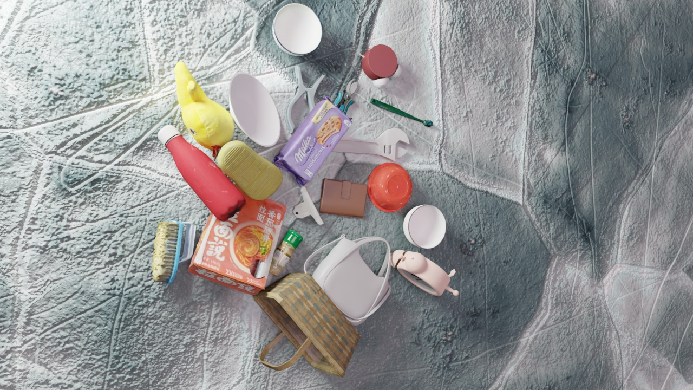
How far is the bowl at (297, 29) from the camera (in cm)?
117.0
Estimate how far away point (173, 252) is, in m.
1.04
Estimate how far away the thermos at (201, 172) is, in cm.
106.2
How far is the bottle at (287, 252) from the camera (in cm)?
116.6
